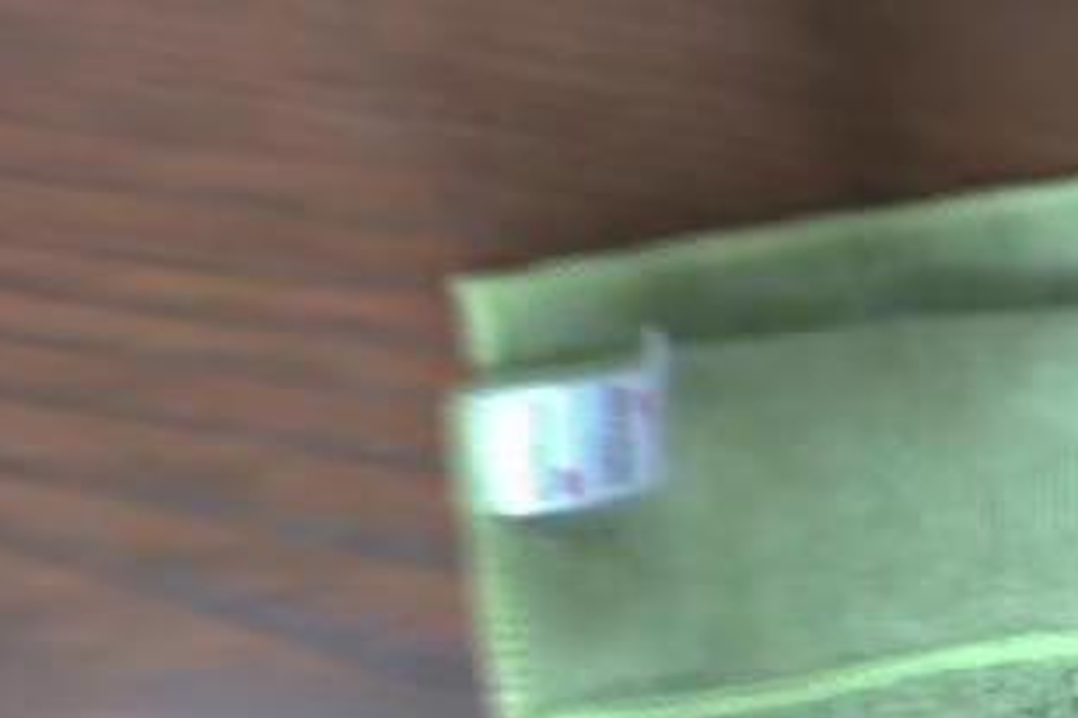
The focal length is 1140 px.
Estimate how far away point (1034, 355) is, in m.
0.205
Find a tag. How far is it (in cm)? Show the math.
Pixel: (565, 436)
Edges: (477, 469), (663, 407)
Apparent size = √((663 − 477)² + (469 − 407)²) = 196 px
True size ≈ 3.4 cm
Depth = focal length × true size / apparent size = 1140 × 3.4 / 196 = 19.8 cm
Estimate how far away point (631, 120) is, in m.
0.217
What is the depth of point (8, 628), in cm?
19.5
